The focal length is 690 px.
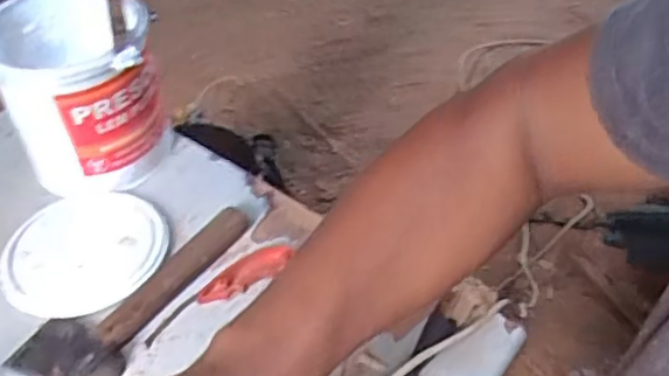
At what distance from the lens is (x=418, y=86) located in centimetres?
198.6

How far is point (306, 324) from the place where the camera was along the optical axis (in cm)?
39.1

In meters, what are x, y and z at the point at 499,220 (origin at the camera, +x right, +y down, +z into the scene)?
(0.099, 0.019, 0.418)

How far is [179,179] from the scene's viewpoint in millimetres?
867

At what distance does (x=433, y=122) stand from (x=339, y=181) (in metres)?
1.35

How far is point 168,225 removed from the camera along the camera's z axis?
2.620ft

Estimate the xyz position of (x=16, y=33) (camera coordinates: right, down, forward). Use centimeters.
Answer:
(-38.5, -18.8, 83.6)

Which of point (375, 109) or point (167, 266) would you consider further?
point (375, 109)

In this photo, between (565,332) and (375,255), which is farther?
(565,332)

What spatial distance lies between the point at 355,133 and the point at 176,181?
106.6 cm

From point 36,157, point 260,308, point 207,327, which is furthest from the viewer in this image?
point 36,157

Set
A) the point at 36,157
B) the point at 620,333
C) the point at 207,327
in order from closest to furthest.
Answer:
1. the point at 207,327
2. the point at 36,157
3. the point at 620,333

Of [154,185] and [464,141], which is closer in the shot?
[464,141]

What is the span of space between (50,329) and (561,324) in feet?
3.64

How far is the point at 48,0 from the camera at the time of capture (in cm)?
81.5

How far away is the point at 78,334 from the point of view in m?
0.69

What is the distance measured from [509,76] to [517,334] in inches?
14.23

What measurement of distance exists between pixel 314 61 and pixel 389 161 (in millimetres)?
1832

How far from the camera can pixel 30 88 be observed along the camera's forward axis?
0.72 metres

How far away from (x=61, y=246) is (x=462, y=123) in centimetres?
51.2

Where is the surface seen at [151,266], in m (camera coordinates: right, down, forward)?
(-0.198, 0.085, 0.746)

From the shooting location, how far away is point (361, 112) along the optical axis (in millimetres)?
1910

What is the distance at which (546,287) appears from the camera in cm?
150.2
